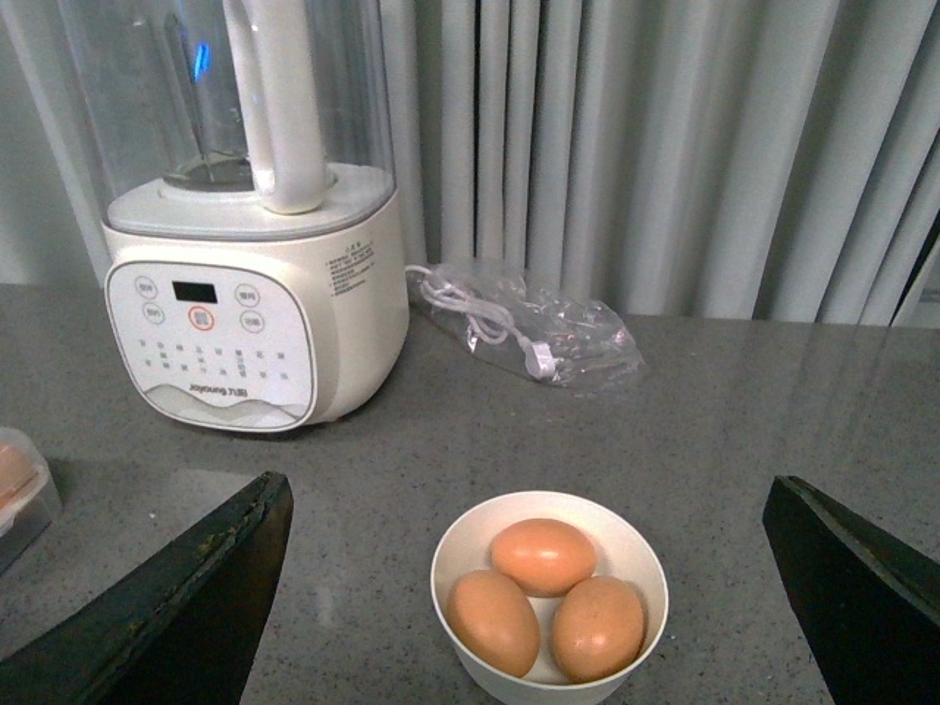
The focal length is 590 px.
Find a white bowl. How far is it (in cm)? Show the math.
Location: (627, 558)
Edges: (432, 597), (667, 597)
Size in pixels = 667 - 432 = 235 px
True size ≈ 11.7 cm
Distance from the camera = focal length · true size / size in pixels = 590 · 11.7 / 235 = 29.4 cm
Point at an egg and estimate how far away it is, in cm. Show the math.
Location: (598, 624)
Edges: (552, 629), (644, 629)
Size in pixels = 644 - 552 = 92 px
True size ≈ 4.4 cm
Distance from the camera = focal length · true size / size in pixels = 590 · 4.4 / 92 = 28.2 cm
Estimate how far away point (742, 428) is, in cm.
47.9
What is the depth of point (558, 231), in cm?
62.1
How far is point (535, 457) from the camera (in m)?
0.44
